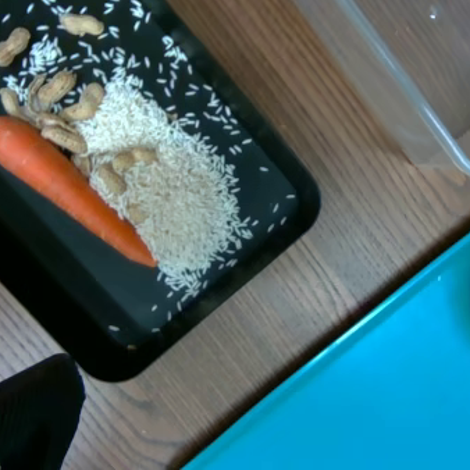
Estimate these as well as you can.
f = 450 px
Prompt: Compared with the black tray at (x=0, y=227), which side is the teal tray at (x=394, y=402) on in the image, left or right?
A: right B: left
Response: A: right

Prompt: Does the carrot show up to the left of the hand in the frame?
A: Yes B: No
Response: A: Yes

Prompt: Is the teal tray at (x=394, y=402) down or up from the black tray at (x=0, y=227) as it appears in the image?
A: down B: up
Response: A: down

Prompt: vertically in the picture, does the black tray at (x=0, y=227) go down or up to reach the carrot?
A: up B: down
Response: A: up

